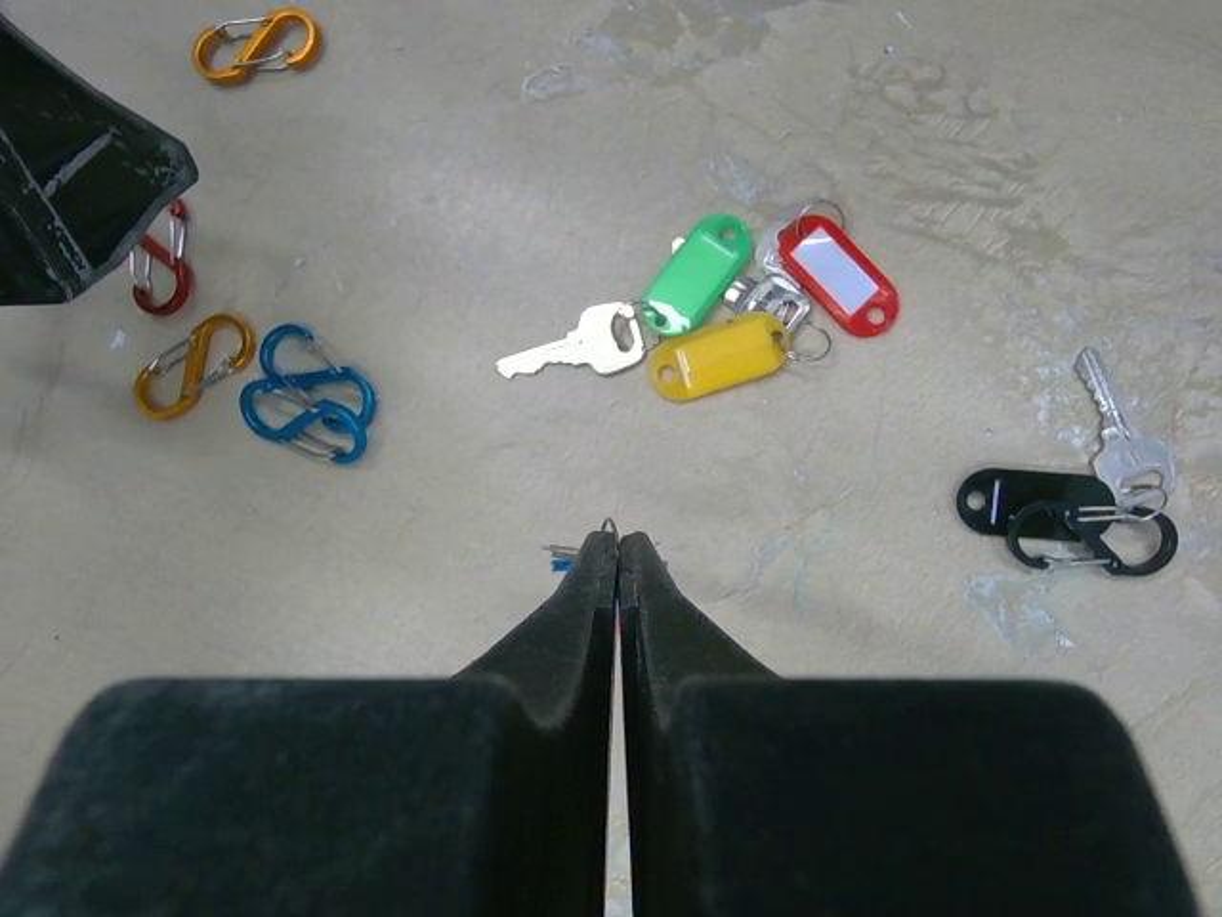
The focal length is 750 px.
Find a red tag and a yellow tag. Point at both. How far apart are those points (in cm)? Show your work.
Red tag: pixel (821, 256), depth ≈ 25.6 cm
Yellow tag: pixel (715, 358), depth ≈ 25.7 cm
Gap across the image ≈ 5.1 cm
Depth gap = 25.7 − 25.6 = 0.1 cm
Total distance = √(gap across the image² + depth gap²) = √(5.1² + 0.1²) = 5.1 cm
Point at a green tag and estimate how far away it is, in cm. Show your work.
Location: (701, 268)
Opposite edges: (655, 331), (739, 220)
Apparent size = √((739 − 655)² + (331 − 220)²) = 139 px
True size ≈ 4.9 cm
Depth = focal length × true size / apparent size = 750 × 4.9 / 139 = 26.4 cm
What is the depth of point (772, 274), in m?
0.260
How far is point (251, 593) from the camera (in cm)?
27.3
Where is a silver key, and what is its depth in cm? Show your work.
Location: (592, 344)
Opposite edges: (499, 360), (639, 332)
Apparent size = √((639 − 499)² + (360 − 332)²) = 143 px
True size ≈ 5.1 cm
Depth = focal length × true size / apparent size = 750 × 5.1 / 143 = 26.7 cm
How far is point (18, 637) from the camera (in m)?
0.282
